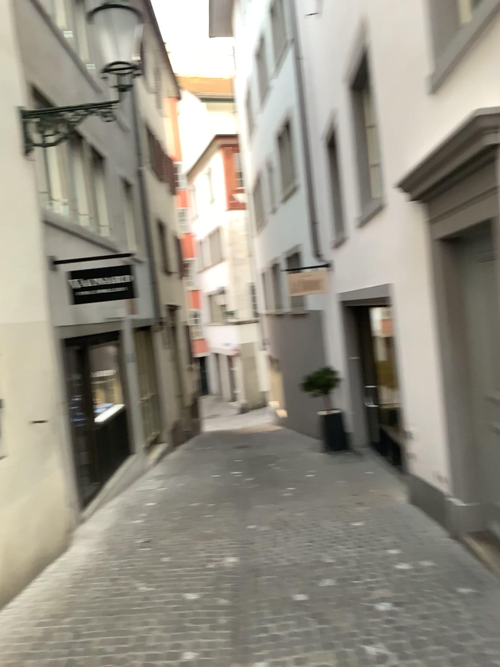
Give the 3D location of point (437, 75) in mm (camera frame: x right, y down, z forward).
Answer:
(1271, -1744, 3805)

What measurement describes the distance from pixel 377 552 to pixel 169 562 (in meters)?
1.67

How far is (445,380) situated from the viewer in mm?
4391

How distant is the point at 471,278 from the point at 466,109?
4.25 ft

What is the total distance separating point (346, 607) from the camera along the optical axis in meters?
3.48

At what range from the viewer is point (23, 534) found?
424 cm

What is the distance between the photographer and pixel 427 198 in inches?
171

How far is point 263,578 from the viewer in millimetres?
4078

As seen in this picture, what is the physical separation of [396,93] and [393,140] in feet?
1.22

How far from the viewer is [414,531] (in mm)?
4727

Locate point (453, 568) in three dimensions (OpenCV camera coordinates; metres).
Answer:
(1.41, 1.65, 3.89)

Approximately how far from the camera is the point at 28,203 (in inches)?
192

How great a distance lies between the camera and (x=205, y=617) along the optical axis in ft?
11.6

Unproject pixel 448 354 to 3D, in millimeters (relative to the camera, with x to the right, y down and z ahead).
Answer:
(1545, 179, 4379)

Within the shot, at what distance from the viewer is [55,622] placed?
3.59 m
